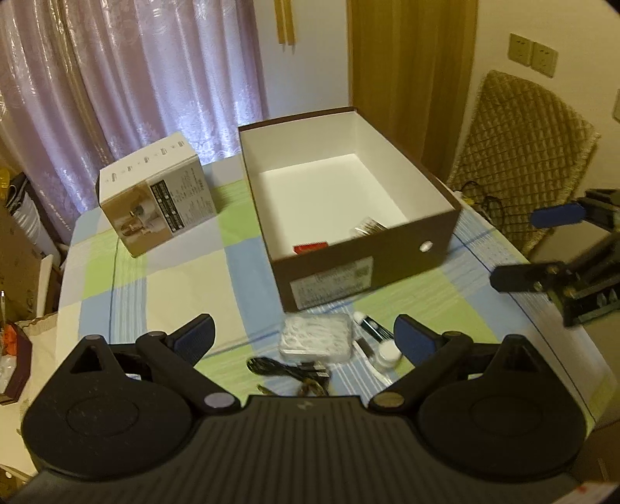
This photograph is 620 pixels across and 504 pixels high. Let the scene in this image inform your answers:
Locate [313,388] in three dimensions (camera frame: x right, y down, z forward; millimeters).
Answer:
(5, 152, 298)

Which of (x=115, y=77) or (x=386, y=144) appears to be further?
(x=115, y=77)

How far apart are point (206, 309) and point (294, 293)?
5.63 inches

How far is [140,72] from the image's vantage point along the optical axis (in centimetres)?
99.1

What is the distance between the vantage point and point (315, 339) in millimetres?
333

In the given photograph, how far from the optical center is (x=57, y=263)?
1113 millimetres

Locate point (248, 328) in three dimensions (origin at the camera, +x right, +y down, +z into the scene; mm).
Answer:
(-81, 102, 370)

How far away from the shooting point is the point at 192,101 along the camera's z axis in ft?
4.002

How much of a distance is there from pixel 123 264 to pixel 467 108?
1.142 meters

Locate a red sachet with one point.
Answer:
(310,246)

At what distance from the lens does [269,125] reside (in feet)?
1.706

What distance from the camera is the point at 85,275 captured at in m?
0.435

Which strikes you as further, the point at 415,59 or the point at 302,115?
the point at 415,59

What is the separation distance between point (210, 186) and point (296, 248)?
27.9 centimetres

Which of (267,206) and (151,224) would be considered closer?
(151,224)

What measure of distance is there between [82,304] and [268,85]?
1254mm

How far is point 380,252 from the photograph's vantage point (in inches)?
13.16

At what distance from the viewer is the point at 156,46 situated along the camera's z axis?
0.938 m
